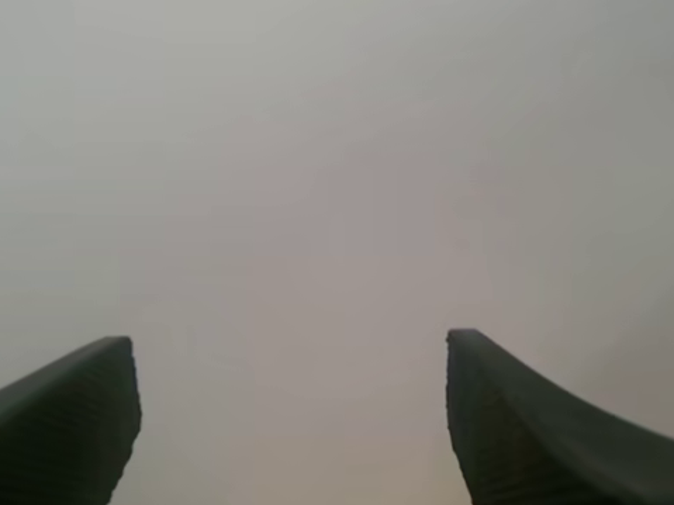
is the spot at pixel (549, 111) behind the spot at pixel (37, 481) depth-wise
yep
is the spot at pixel (96, 363) behind the spot at pixel (484, 85) depth-wise
nope
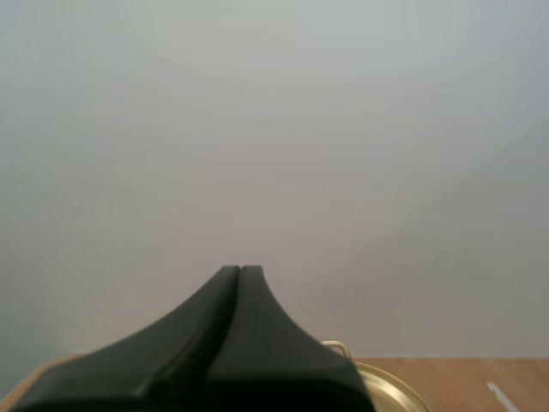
is the spot at pixel (190, 326) behind the spot at pixel (421, 242) depth-wise
nope
